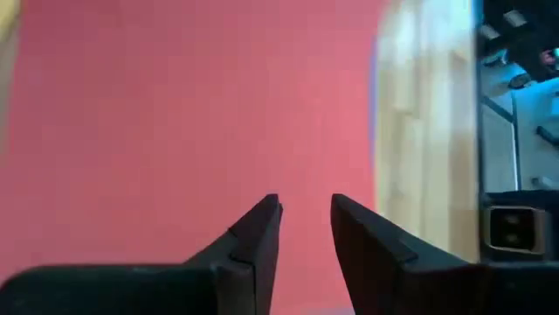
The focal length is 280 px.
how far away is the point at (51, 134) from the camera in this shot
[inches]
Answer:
5.4 inches.
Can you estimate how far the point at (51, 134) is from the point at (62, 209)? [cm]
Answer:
3.7 centimeters.
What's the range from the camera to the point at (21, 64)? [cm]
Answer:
13.6 centimeters.
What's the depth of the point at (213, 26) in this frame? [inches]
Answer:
7.5 inches.
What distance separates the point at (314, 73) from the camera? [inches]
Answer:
9.0 inches.
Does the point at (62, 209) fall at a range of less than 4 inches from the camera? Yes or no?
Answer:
No.
